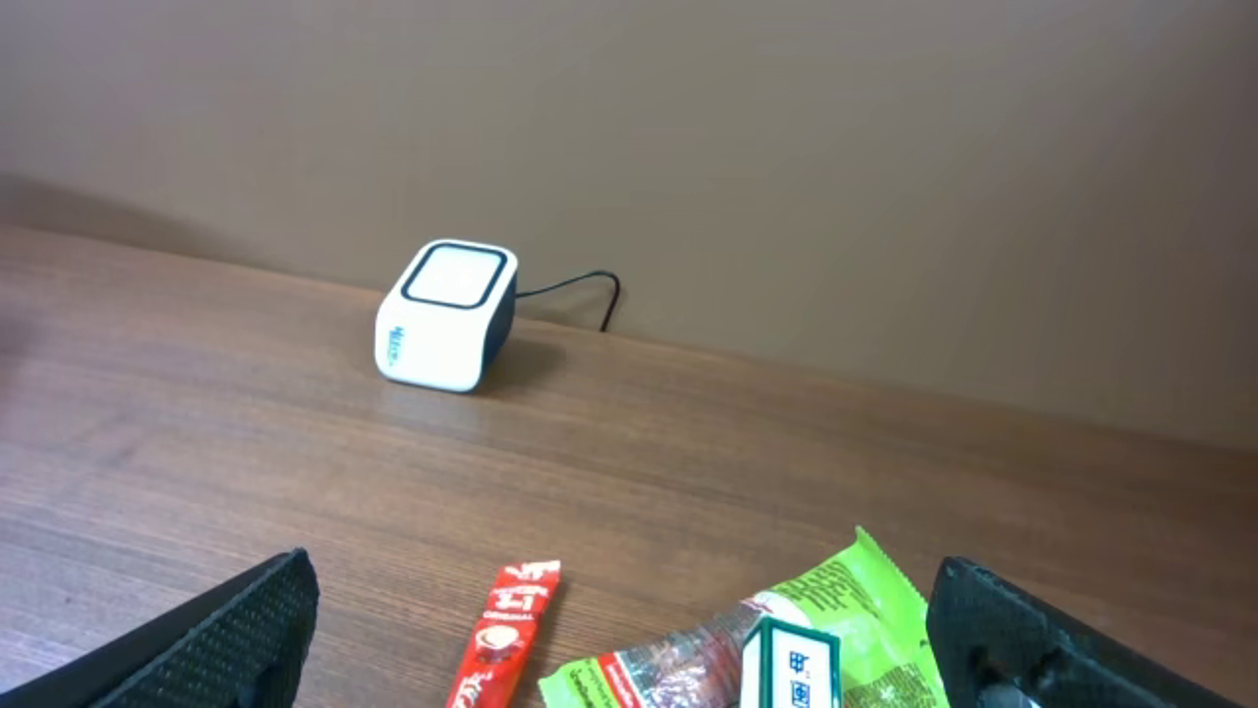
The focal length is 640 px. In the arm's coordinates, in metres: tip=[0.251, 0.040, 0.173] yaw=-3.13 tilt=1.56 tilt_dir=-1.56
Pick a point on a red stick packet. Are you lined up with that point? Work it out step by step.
Red stick packet: pixel (525, 583)
Where the gripper would land, going straight down: below the picture
Offset right in the picture ≈ -0.030 m
Offset up in the picture ≈ 0.176 m
Picture right, in the arm's axes = (cos(yaw), sin(yaw)) = (cos(-3.13), sin(-3.13)) = (-1.000, -0.012)
Picture up, in the arm's axes = (-sin(yaw), cos(yaw)) = (0.012, -1.000)
Move = offset right × picture right + offset up × picture up = -0.030 × (-1.000, -0.012) + 0.176 × (0.012, -1.000) = (0.032, -0.176) m
New position = tip + move = (0.251, 0.040) + (0.032, -0.176) = (0.283, -0.136) m
Length of the move = √(0.032² + (-0.176)²) = 0.179 m
Lined up (within 0.02 m)? 0.179 ≥ 0.02, so no
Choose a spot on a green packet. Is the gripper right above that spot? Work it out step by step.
Green packet: pixel (854, 598)
Where the gripper would land, going straight down: below the picture
Offset right in the picture ≈ 0.122 m
Offset up in the picture ≈ 0.145 m
Picture right, in the arm's axes = (cos(yaw), sin(yaw)) = (cos(-3.13), sin(-3.13)) = (-1.000, -0.012)
Picture up, in the arm's axes = (-sin(yaw), cos(yaw)) = (0.012, -1.000)
Move = offset right × picture right + offset up × picture up = 0.122 × (-1.000, -0.012) + 0.145 × (0.012, -1.000) = (-0.120, -0.146) m
New position = tip + move = (0.251, 0.040) + (-0.120, -0.146) = (0.131, -0.106) m
Length of the move = √((-0.120)² + (-0.146)²) = 0.189 m
Lined up (within 0.02 m)? 0.189 ≥ 0.02, so no
